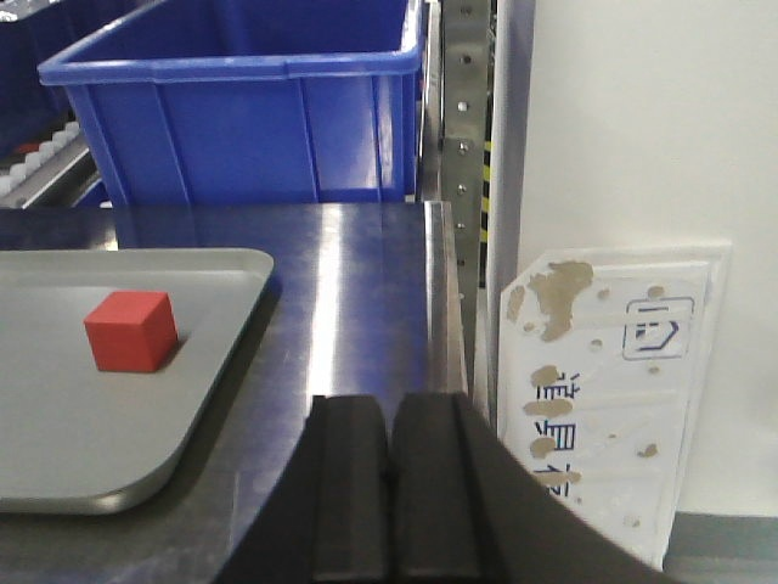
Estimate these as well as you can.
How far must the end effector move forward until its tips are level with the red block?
To be level with the red block, the gripper must still advance 206 mm.
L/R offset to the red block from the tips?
Compared with the fingertips, the red block sits off to the side by 143 mm to the left.
